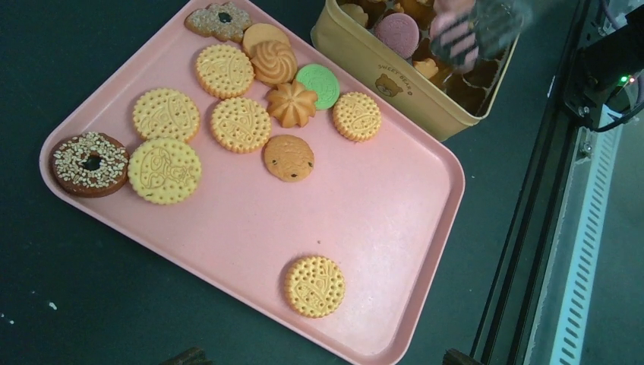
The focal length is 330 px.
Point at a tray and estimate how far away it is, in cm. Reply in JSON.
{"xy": [367, 213], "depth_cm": 30.0}
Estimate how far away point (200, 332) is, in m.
0.232
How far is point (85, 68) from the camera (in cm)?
24.7
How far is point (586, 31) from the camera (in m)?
0.502
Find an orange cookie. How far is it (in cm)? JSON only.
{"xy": [273, 61], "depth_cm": 28.2}
